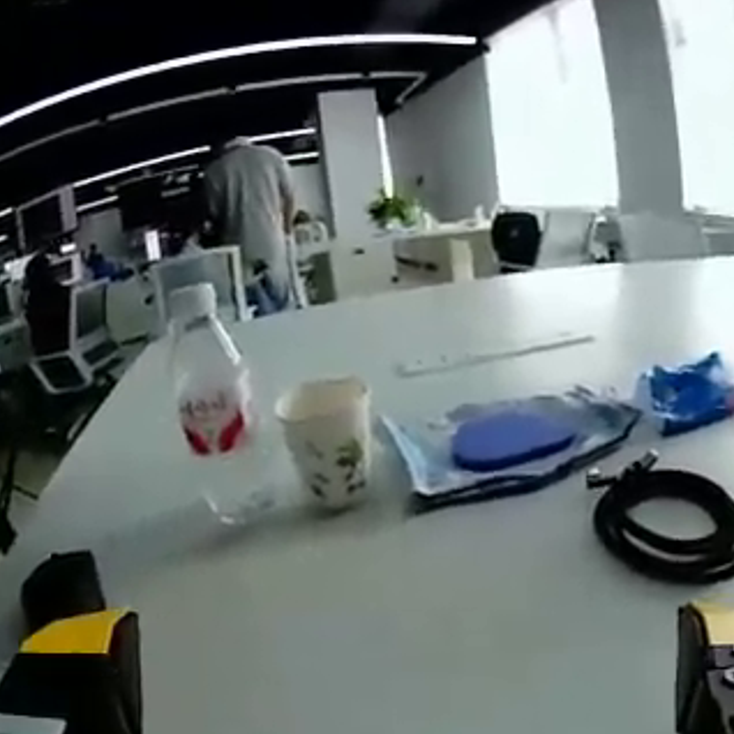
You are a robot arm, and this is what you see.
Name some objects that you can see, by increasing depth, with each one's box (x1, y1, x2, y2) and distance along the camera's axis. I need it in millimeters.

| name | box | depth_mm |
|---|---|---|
| clear plastic bottle | [168, 284, 272, 524] | 315 |
| paper cup | [277, 379, 372, 510] | 326 |
| blue oval object | [450, 411, 577, 473] | 405 |
| blue plastic wrapper | [381, 388, 642, 510] | 407 |
| white ruler | [395, 332, 596, 379] | 630 |
| black office chair | [25, 284, 74, 358] | 2162 |
| black office chair | [489, 210, 542, 272] | 2502 |
| green potted plant | [367, 189, 420, 229] | 3597 |

